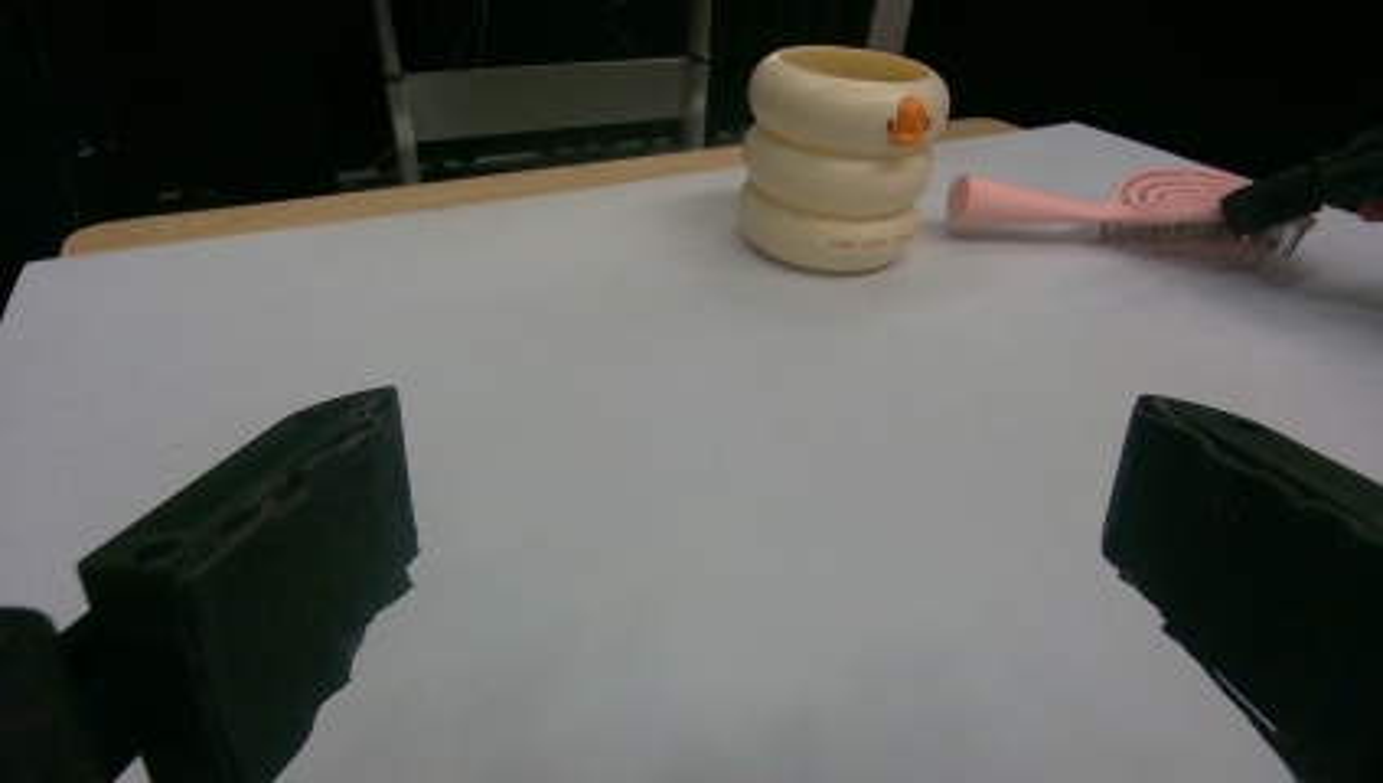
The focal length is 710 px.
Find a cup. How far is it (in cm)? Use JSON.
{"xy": [846, 106], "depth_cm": 33.2}
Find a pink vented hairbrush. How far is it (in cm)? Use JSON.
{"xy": [1159, 216], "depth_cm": 42.5}
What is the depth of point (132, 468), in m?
0.24
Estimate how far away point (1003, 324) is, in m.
0.36
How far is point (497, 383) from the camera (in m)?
0.29
